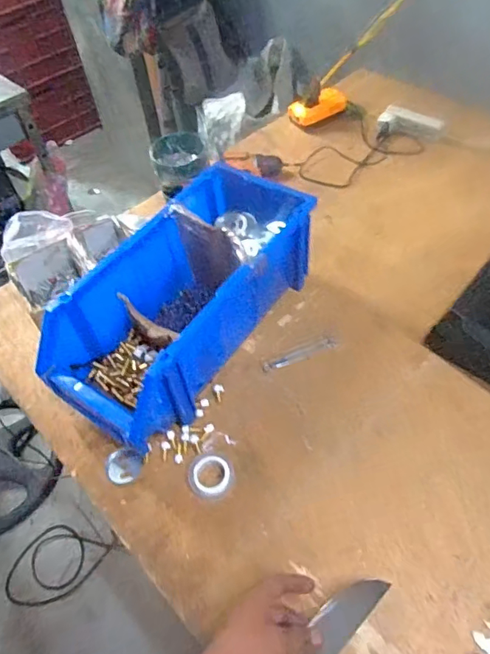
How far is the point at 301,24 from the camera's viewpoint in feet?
4.566

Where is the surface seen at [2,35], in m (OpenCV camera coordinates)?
(-1.148, -1.382, 2.263)

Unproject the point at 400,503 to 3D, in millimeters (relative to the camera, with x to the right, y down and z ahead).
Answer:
(207, 234, 633)

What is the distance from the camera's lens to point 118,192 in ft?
8.085

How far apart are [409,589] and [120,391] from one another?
0.458 metres

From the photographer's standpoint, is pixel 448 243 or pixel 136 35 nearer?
pixel 448 243

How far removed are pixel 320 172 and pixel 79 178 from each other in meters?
1.672

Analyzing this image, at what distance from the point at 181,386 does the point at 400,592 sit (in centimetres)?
36.8

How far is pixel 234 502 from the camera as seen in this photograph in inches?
25.29

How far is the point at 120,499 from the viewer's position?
659 millimetres

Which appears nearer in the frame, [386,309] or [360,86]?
[386,309]

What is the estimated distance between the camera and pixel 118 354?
77.0 centimetres

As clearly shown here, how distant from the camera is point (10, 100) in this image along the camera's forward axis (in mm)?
1517

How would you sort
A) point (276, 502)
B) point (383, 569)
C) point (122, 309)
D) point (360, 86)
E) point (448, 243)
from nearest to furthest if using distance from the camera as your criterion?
1. point (383, 569)
2. point (276, 502)
3. point (122, 309)
4. point (448, 243)
5. point (360, 86)

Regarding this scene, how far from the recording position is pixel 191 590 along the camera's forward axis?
577mm

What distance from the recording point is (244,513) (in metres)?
0.633

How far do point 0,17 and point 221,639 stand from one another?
2726mm

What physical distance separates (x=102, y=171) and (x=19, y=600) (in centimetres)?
187.3

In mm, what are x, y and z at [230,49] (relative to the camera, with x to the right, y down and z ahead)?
(-45, -848, 1458)

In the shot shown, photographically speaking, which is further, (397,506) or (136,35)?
(136,35)

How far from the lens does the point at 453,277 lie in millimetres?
849

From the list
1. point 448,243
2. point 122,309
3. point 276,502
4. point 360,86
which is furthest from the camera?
point 360,86

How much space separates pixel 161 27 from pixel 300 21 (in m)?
0.408
